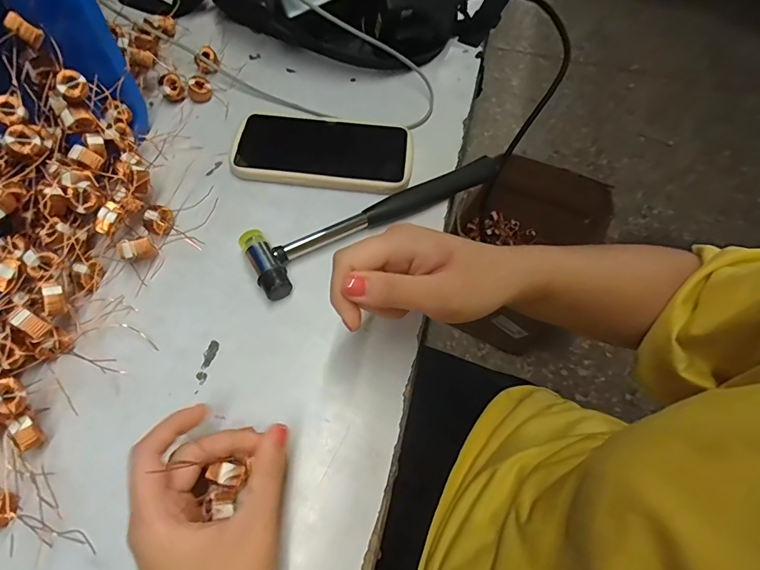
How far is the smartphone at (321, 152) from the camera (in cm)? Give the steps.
Edges: (234, 143), (412, 163)
True span across the line of sight ≈ 17.3 cm
Apparent span = √((412 − 234)² + (163 − 143)²) = 179 px
Focal length ≈ 430 px
Distance from the camera = focal length × true span ÷ apparent span = 430 × 17.3 ÷ 179 = 41.6 cm
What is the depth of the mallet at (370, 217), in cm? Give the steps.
Edges: (257, 281), (499, 161)
True span across the line of sight ≈ 23.5 cm
Apparent span = √((499 − 257)² + (281 − 161)²) = 270 px
Distance from the camera = focal length × true span ÷ apparent span = 430 × 23.5 ÷ 270 = 37.4 cm
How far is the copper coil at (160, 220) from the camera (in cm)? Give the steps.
Edges: (142, 220), (174, 220)
True span across the line of sight ≈ 2.8 cm
Apparent span = 174 − 142 = 32 px
Distance from the camera = focal length × true span ÷ apparent span = 430 × 2.8 ÷ 32 = 37.6 cm
